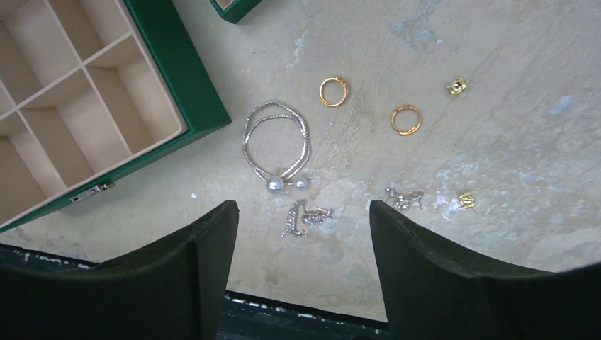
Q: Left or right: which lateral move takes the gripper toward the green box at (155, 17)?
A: left
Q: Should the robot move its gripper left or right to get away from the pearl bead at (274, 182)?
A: right
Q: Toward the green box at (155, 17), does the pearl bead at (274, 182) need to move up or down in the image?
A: up
